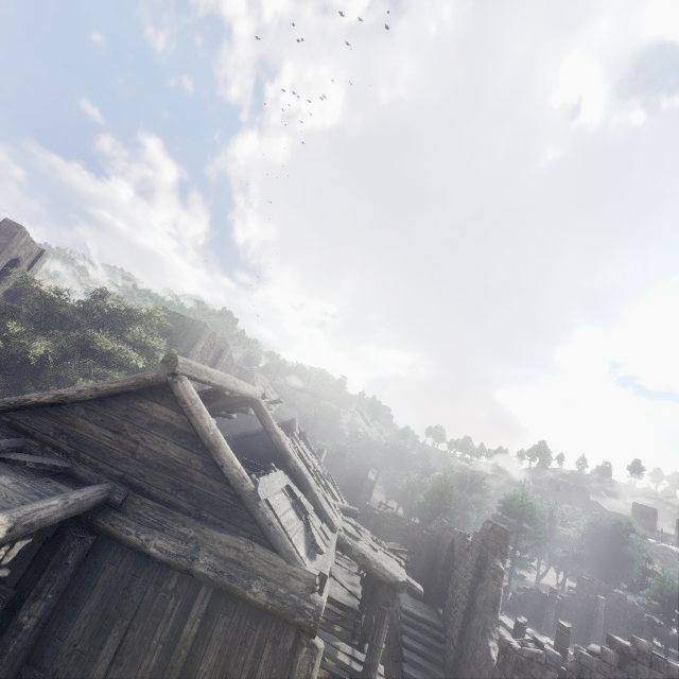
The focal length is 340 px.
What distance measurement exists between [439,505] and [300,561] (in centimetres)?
3430

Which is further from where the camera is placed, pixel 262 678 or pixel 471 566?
pixel 471 566

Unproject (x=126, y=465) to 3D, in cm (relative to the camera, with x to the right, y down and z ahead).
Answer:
(-448, 265, 715)

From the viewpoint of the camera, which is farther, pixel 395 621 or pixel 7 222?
pixel 7 222

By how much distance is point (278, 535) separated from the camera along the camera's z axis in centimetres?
661

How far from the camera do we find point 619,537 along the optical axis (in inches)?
1756

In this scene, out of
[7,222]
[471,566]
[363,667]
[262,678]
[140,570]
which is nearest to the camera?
[262,678]

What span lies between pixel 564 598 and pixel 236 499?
114 feet

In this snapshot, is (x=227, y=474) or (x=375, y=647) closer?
(x=227, y=474)

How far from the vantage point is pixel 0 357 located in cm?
1703

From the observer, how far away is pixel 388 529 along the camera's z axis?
2511 centimetres

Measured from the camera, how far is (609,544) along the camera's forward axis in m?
45.6

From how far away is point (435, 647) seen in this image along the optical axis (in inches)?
681

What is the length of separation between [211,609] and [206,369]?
191 inches

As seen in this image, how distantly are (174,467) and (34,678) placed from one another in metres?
3.73

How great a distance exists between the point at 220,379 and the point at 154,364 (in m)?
16.3

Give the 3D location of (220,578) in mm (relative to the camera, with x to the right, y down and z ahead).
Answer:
(-2178, 4366, 6195)

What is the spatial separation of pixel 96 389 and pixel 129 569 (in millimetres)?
3664

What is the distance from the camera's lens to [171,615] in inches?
239

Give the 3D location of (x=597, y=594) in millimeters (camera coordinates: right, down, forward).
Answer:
(21473, 21208, 28219)

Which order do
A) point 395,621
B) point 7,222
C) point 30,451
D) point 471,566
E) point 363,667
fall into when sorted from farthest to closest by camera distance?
point 7,222
point 395,621
point 471,566
point 363,667
point 30,451

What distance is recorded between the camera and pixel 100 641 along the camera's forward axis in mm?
5949

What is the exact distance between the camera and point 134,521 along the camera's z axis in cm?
671
